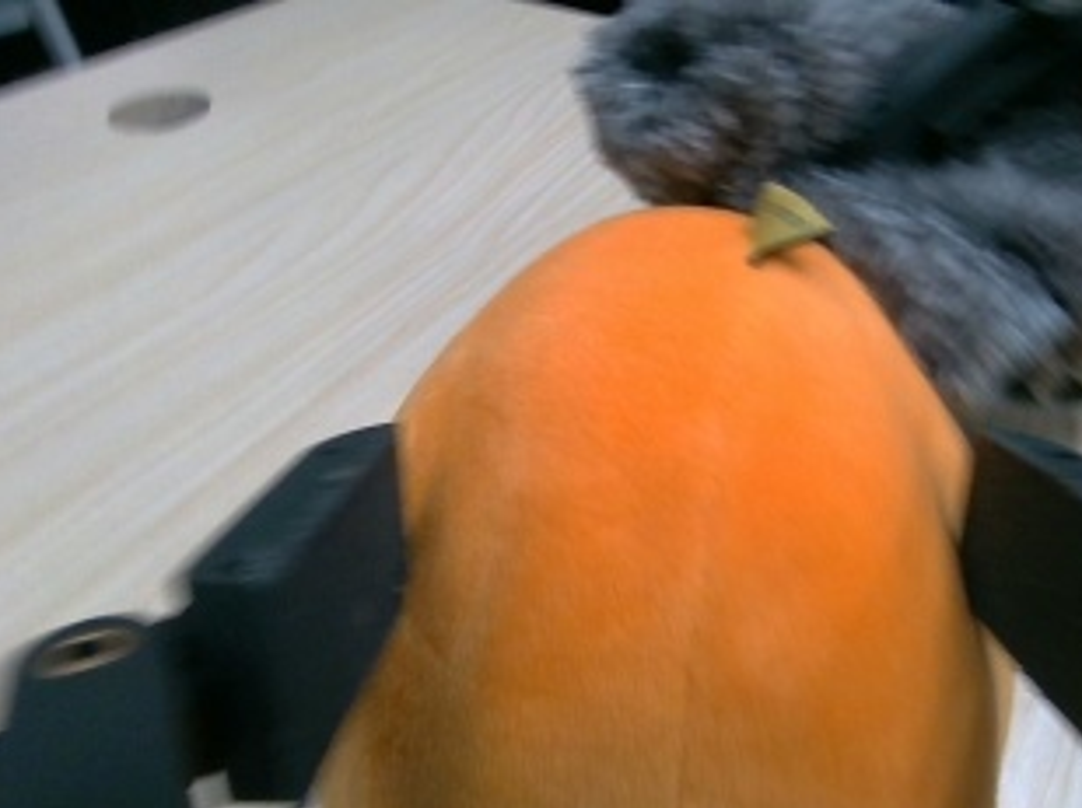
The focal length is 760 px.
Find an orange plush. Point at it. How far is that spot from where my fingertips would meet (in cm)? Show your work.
Where the fingertips would meet: at (681, 470), depth ≈ 11.4 cm
Orange plush: at (684, 659), depth ≈ 7.8 cm
Forward = object depth - fingertip depth = 7.8 - 11.4 = -3.6 cm
Right of the fingertips ≈ -0.3 cm
Down from the fingertips ≈ 1.7 cm
Straight-line distance = √(forward² + right² + down²) = √((-3.6)² + (-0.3)² + 1.7²) = 4.0 cm
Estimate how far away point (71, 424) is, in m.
0.239
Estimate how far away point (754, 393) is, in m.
0.086
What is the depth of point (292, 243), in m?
0.311
